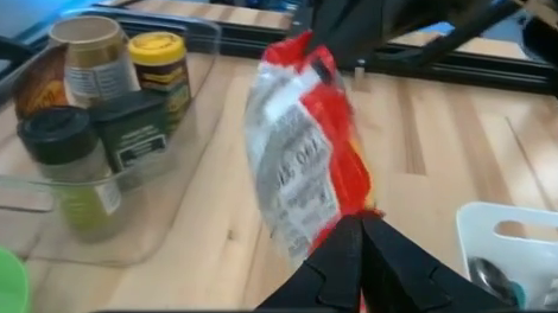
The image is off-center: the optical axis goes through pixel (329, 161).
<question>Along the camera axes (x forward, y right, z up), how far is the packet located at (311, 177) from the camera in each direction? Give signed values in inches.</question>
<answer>(5.5, -0.2, -0.2)</answer>
